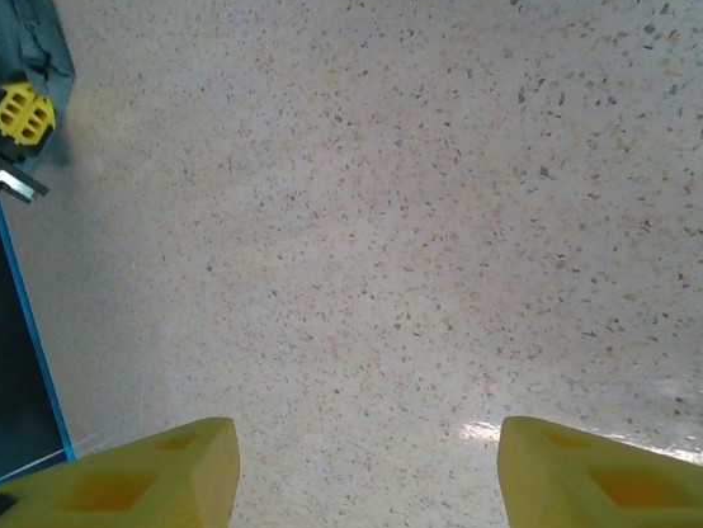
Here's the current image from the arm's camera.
1. how far past the grey t-shirt seen at (9,10) is point (128,405), depth-wise
9.4 cm
2. Which sits further from the lens, point (420,494) or point (553,281)?
Point (420,494)
3. Which is closer: point (640,383), point (461,439)?
Point (640,383)
4. Determine whether point (184,270) is positioned farther from the camera than point (527,72). Yes or no?
Yes
5. Estimate how far the grey t-shirt seen at (9,10) lies from point (420,494) in the physical scene.
51.4 cm
